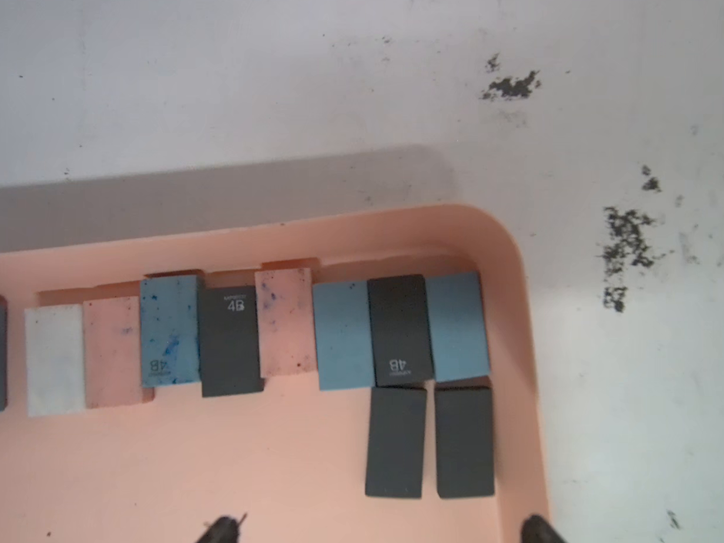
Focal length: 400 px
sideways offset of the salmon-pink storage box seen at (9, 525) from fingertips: left by 17 centimetres
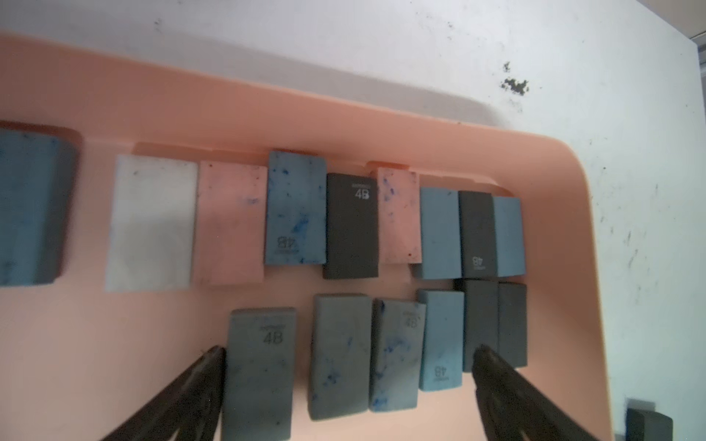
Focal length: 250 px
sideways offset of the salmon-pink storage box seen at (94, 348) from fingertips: left by 9 centimetres
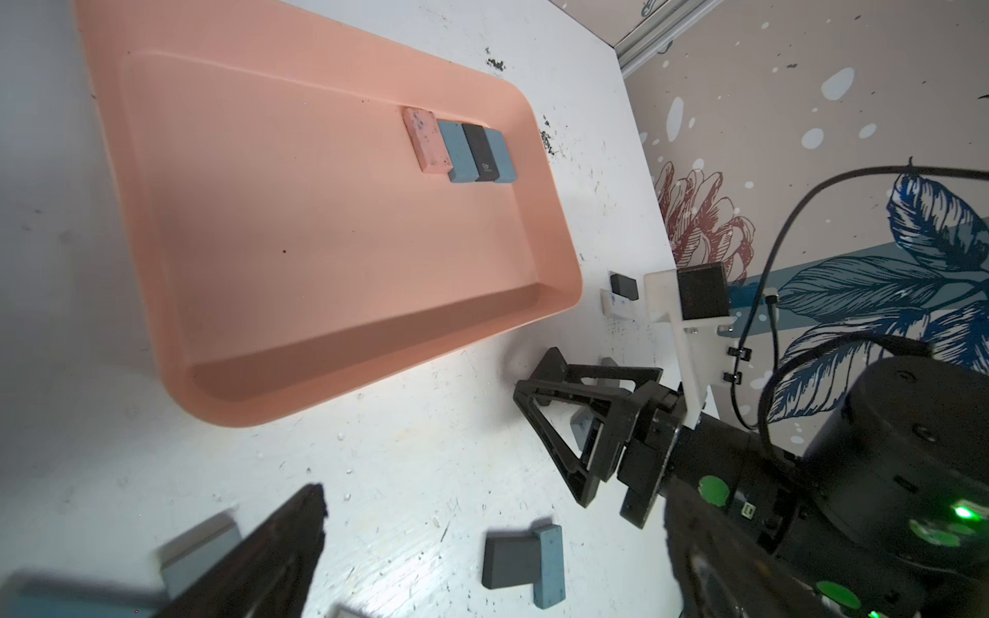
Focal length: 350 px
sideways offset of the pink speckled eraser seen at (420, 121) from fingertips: left by 5 centimetres
